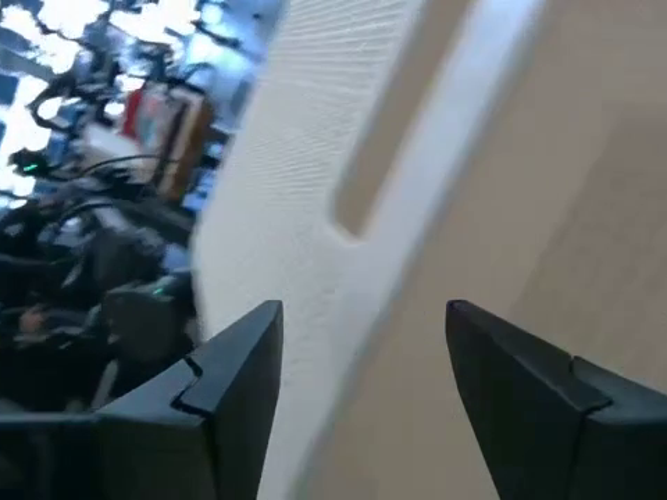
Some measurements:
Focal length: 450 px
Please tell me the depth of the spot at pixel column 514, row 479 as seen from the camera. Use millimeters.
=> 77 millimeters
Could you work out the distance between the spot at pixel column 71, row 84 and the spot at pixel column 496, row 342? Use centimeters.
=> 339.8 centimeters
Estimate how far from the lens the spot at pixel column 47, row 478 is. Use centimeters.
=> 3.6 centimeters
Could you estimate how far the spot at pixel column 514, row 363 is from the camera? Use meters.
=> 0.076 meters
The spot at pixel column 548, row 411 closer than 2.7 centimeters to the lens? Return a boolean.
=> false
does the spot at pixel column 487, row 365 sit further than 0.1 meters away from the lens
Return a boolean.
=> false
